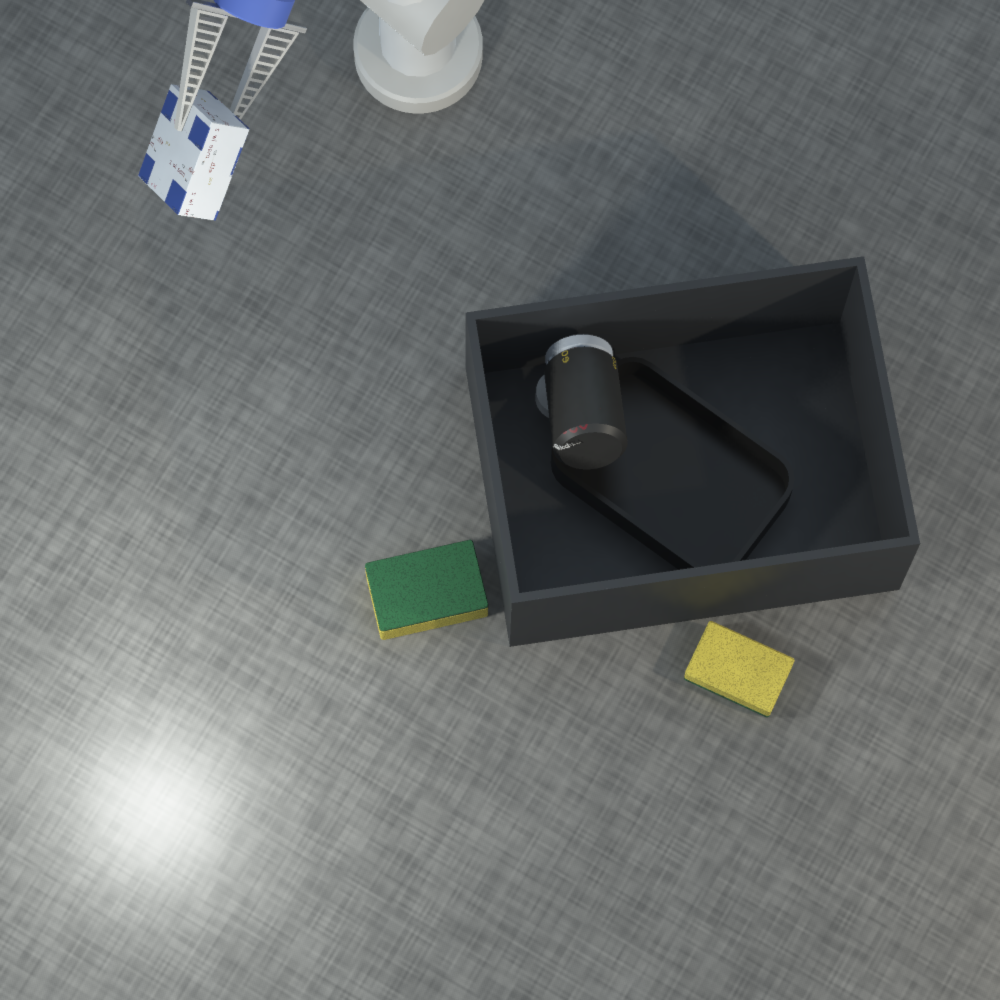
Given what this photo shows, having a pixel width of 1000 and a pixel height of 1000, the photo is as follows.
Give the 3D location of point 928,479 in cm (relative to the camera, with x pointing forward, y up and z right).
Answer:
(352.3, 2.1, 43.9)

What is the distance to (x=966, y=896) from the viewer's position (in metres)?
3.399

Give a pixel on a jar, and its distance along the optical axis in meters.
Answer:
(584, 402), 3.380 meters

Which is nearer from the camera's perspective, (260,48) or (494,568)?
(260,48)

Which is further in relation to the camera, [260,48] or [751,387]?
[751,387]

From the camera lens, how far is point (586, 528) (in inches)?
137.88

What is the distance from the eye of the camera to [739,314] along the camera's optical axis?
137.63 inches

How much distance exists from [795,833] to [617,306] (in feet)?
1.813

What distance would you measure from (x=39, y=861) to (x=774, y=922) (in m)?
0.729

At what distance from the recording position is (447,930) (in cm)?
338.5

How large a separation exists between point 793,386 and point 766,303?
11.4 cm

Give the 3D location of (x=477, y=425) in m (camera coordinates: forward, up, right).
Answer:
(3.475, 0.075, -0.023)

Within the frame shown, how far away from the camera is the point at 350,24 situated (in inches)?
144.27

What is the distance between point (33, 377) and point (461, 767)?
60.3 centimetres

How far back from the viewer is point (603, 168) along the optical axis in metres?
3.619

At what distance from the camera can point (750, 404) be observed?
3542 mm

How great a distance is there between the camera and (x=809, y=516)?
3.508m
